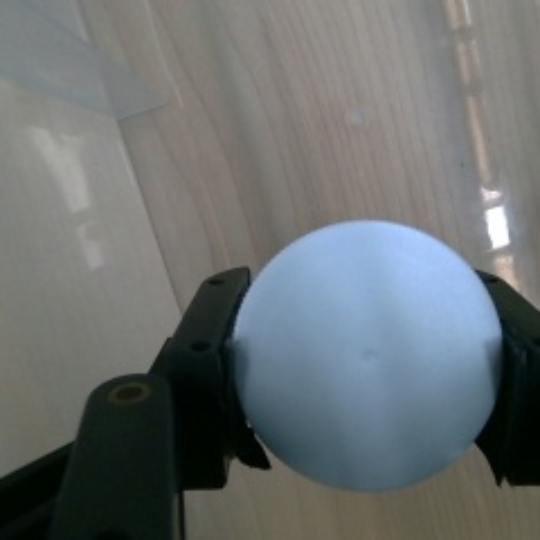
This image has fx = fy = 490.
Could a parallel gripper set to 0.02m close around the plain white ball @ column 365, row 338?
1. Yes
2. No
2.
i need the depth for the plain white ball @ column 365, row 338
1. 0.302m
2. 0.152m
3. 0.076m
3.
